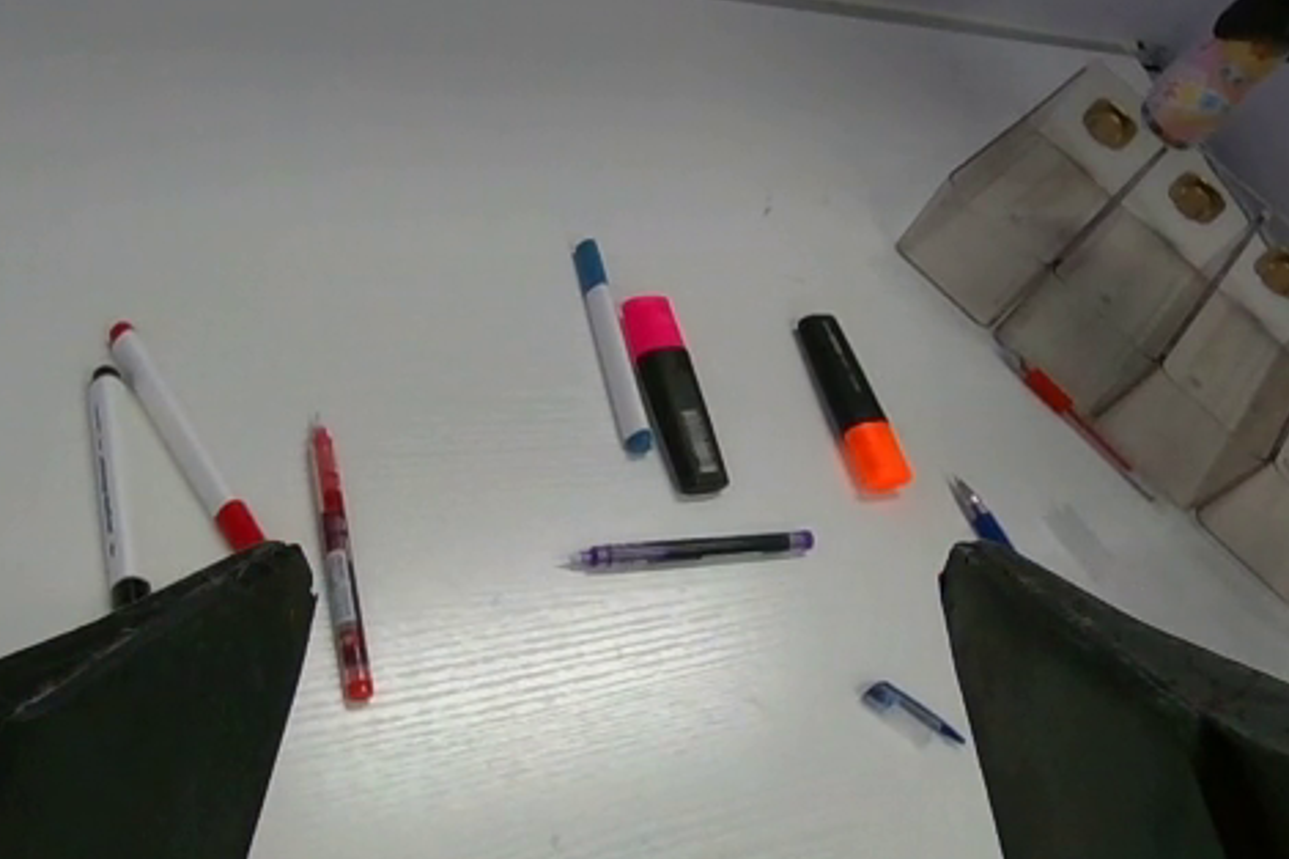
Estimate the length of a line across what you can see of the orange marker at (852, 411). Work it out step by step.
Real size ≈ 10.6 cm
Endpoints: (809, 317), (890, 495)
Size in pixels = √((890 - 809)² + (495 - 317)²) = 196 px
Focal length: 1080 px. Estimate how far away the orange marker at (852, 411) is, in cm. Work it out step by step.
Distance from the camera = focal length · real size / size in pixels = 1080 · 10.6 / 196 = 58.4 cm
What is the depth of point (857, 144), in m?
0.695
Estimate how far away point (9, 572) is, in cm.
37.0
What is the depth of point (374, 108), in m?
0.553
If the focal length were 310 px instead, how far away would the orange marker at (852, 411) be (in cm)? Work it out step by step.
Distance from the camera = focal length · real size / size in pixels = 310 · 10.6 / 196 = 16.8 cm
